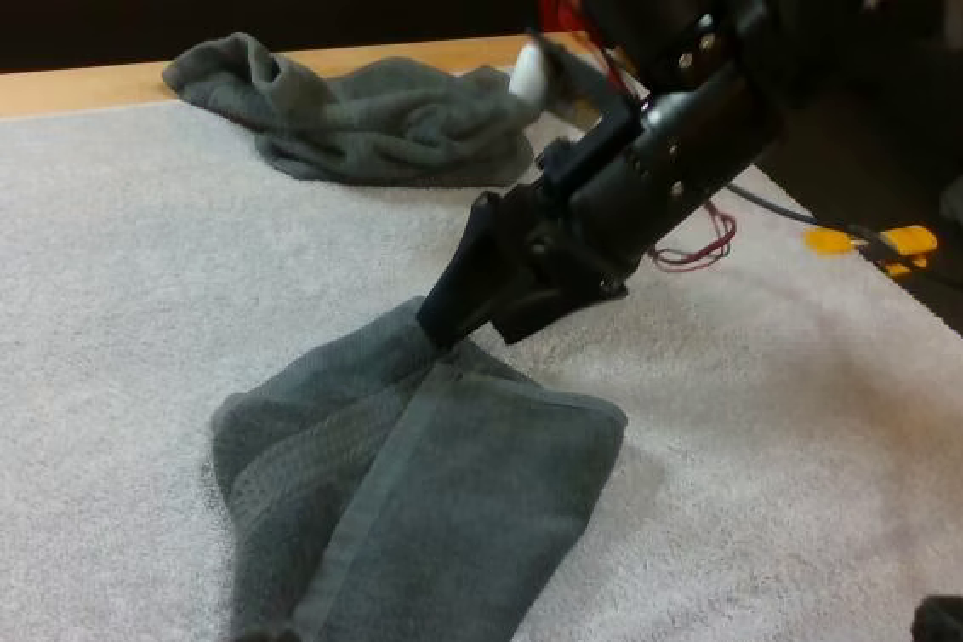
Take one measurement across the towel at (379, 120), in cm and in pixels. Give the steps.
Actual span ≈ 24.6 cm
Opposite edges: (176, 92), (527, 141)
Span in the image = √((527 - 176)² + (141 - 92)²) = 354 px
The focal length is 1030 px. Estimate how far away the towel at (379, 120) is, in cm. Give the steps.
Depth = focal length × actual span / span in the image = 1030 × 24.6 / 354 = 71.6 cm
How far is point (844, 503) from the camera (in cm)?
58.8
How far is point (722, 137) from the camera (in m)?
0.433
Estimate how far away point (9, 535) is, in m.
0.445
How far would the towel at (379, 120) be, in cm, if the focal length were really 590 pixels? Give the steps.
Depth = focal length × actual span / span in the image = 590 × 24.6 / 354 = 41.0 cm
